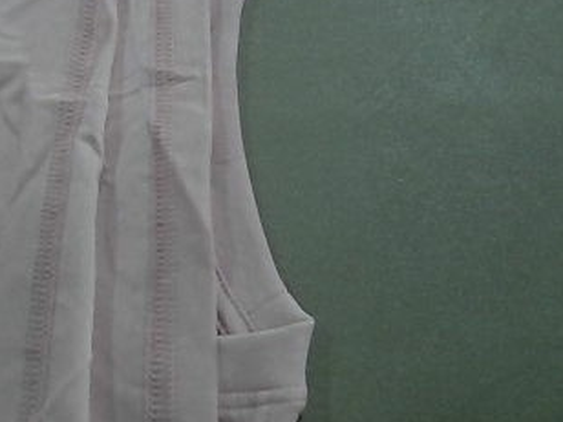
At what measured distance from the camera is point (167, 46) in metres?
0.283

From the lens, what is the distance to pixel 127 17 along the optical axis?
0.945ft

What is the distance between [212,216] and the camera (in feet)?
0.845

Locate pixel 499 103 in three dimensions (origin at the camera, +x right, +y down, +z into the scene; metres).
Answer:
(0.067, -0.033, 0.275)

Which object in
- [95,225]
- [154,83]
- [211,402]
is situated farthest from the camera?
[154,83]

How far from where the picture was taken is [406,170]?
0.265 meters

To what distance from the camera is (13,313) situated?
0.242 meters

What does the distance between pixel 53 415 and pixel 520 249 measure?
14.2 centimetres

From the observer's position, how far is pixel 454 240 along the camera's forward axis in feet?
0.837

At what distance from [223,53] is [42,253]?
3.57 inches

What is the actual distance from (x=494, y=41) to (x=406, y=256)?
0.268ft

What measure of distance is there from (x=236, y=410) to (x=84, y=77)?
0.398 feet

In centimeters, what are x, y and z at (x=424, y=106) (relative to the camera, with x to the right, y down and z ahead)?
(4.4, -3.3, 27.5)

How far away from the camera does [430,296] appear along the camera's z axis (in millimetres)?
248

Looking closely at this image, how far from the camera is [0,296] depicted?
9.61 inches

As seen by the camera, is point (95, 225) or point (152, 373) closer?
point (152, 373)

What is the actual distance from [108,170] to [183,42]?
0.053 meters

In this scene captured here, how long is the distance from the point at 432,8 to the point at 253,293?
0.116 m

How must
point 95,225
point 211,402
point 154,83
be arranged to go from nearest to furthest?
point 211,402 < point 95,225 < point 154,83

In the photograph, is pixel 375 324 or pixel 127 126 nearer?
pixel 375 324

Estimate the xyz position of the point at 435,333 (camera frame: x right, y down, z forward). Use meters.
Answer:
(0.043, 0.034, 0.243)

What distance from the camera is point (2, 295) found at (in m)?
0.244

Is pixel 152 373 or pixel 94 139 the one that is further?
pixel 94 139
